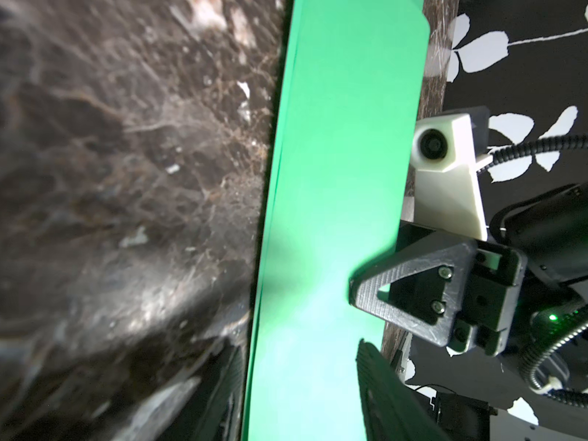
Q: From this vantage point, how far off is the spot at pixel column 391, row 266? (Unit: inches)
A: around 4.9 inches
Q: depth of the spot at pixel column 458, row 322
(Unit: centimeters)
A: around 13.5 centimeters
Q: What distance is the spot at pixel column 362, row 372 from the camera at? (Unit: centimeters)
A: around 8.8 centimeters
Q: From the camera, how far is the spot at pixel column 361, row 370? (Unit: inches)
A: around 3.5 inches
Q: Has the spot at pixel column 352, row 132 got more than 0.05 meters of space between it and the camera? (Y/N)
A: Y
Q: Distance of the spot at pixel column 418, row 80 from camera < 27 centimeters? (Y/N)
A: Y
